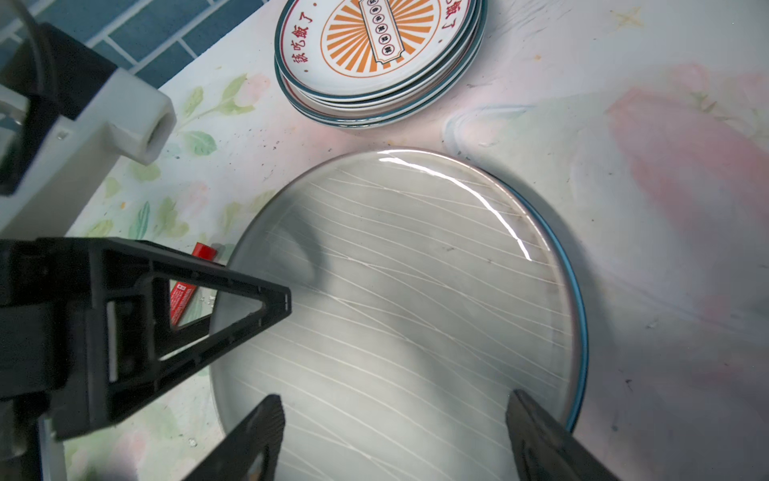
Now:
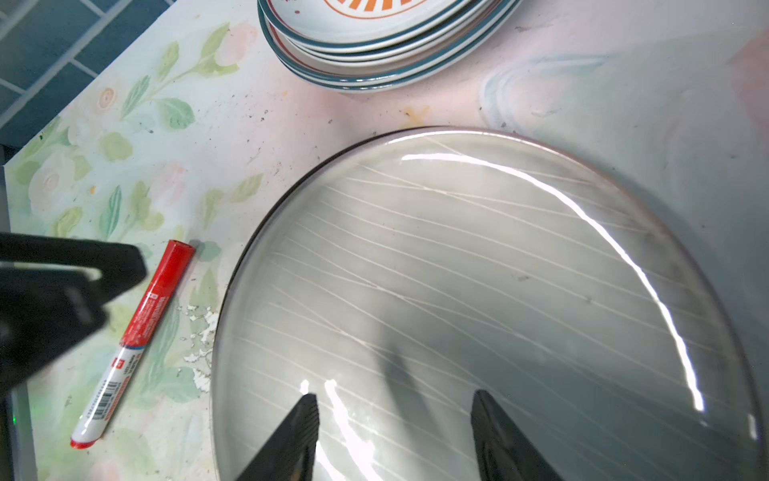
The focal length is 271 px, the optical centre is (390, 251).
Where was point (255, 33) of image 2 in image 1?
[269, 82]
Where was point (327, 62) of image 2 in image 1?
[328, 107]
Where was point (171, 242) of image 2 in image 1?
[198, 244]
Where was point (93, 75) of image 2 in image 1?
hidden
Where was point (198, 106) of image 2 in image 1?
[219, 137]
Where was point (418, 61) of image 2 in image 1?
[396, 108]
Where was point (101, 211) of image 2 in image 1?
[131, 222]
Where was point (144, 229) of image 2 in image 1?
[171, 237]
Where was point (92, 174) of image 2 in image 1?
[122, 193]
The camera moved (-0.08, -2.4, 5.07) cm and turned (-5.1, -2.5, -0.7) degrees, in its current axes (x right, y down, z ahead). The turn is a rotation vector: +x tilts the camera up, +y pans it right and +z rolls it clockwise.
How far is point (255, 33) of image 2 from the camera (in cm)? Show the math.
Match in image 1: (269, 82)
Lens distortion: small, but non-square pixels can throw off triangulation
Depth ~ 24.3 cm
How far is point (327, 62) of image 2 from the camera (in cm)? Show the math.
Match in image 1: (328, 107)
Lens distortion: small, but non-square pixels can throw off triangulation
Depth ~ 16.7 cm
